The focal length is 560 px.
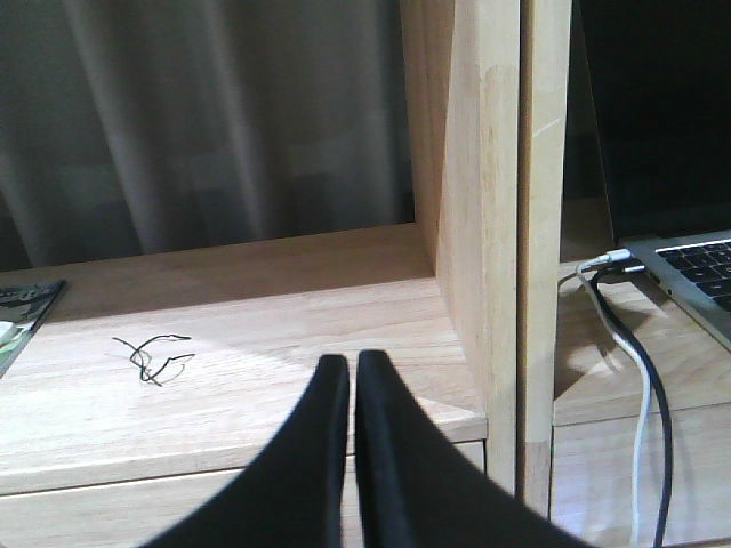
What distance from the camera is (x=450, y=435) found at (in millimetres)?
341

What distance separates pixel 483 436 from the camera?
34.2 centimetres

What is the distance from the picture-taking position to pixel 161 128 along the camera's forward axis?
2.053 feet

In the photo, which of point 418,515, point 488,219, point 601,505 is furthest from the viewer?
point 601,505

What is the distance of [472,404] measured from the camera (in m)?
0.34

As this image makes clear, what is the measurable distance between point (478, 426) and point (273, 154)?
0.41 metres

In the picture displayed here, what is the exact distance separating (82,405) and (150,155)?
32.9 cm

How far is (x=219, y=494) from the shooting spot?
0.07 meters

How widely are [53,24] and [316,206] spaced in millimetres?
330

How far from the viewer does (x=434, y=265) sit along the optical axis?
49.4 centimetres

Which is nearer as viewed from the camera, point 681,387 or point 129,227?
point 681,387

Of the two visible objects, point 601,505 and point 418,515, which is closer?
point 418,515

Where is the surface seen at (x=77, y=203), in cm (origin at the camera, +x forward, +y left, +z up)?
(66.2, 31.9, 5.4)

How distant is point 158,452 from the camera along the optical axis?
0.34 metres

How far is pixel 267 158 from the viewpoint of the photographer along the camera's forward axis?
64.9cm

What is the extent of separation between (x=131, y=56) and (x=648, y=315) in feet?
1.76

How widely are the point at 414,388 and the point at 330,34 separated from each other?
15.64 inches

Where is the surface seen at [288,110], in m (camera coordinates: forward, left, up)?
(0.627, 0.070, 0.156)

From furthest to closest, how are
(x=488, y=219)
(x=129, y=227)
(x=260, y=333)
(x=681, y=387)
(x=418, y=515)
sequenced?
(x=129, y=227) → (x=260, y=333) → (x=681, y=387) → (x=488, y=219) → (x=418, y=515)

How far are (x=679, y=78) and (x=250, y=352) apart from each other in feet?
1.40

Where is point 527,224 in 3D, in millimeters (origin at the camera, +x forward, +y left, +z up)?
(289, -90, 13)

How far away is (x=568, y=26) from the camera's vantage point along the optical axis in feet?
0.82
